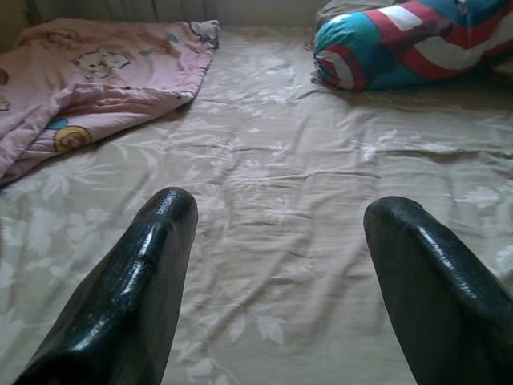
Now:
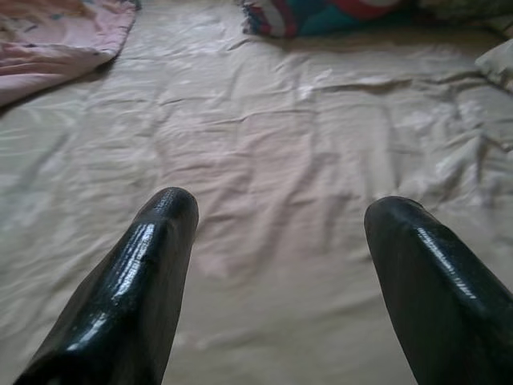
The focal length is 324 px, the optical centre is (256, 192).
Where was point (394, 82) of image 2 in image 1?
[460, 151]
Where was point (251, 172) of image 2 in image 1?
[311, 235]
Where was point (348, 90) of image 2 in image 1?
[411, 155]
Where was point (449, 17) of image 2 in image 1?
out of view
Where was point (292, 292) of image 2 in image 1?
[342, 370]
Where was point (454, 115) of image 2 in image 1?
out of view
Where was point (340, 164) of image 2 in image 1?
hidden
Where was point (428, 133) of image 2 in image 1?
[492, 213]
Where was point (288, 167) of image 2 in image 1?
[346, 235]
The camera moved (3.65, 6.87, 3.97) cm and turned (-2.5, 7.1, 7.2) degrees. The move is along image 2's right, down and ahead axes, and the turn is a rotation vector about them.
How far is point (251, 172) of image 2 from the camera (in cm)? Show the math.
In image 1: (311, 235)
Lens distortion: small
Without the rotation = (311, 235) rotated by (2.5, -7.1, -7.2) degrees = (274, 216)
Disparity in y = 216 - 172 = 44 px
Pixels from centre = 216 - 192 = 24 px
Depth = (focal length × move down - pixels from centre × move ahead) / disparity = (324 × 6.87 - 24 × 3.97) / 44 = (2225.88 - 95.28) / 44 = 2130.6 / 44 = 48.4 cm
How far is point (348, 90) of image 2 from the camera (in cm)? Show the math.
In image 1: (411, 155)
Lens distortion: small
Without the rotation = (411, 155) rotated by (2.5, -7.1, -7.2) degrees = (359, 127)
Disparity in y = 127 - 90 = 37 px
Pixels from centre = 127 - 192 = -65 px
Depth = (focal length × move down - pixels from centre × move ahead) / disparity = (324 × 6.87 - (-65) × 3.97) / 37 = (2225.88 - (-258.05)) / 37 = 2483.93 / 37 = 67.1 cm
